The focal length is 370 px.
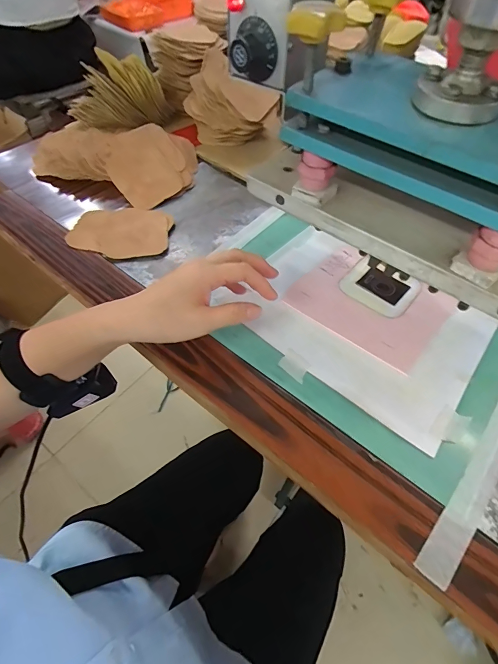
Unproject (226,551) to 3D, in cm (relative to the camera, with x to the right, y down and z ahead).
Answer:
(-5.6, 54.8, 92.8)

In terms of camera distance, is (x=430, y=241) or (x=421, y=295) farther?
(x=421, y=295)

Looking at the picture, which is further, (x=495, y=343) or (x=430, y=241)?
(x=495, y=343)

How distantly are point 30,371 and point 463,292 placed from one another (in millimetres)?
371

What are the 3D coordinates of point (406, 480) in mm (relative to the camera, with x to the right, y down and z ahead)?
(130, 123, 307)

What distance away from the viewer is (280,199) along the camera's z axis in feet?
1.23

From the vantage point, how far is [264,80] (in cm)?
36.9

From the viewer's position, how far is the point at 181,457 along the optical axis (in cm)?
62.9

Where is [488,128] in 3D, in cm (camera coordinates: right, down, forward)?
(16.9, -14.3, 26.1)

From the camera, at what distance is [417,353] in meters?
0.38

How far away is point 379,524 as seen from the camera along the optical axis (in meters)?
0.29

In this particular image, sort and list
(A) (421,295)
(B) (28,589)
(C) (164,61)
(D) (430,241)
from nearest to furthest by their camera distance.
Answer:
1. (B) (28,589)
2. (D) (430,241)
3. (A) (421,295)
4. (C) (164,61)

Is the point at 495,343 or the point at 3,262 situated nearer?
the point at 495,343

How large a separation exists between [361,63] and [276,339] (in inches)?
9.94

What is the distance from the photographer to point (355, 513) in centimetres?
29.5

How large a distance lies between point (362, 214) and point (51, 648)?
1.349 feet

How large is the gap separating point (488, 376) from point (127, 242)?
1.399 feet

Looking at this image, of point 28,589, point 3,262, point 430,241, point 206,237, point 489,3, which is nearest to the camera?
point 489,3

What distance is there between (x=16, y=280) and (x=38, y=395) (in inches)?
38.66

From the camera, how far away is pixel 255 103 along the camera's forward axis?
0.56 metres

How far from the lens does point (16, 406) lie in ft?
1.11

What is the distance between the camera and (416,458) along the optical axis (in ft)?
1.04

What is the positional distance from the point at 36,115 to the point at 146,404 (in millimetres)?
1079
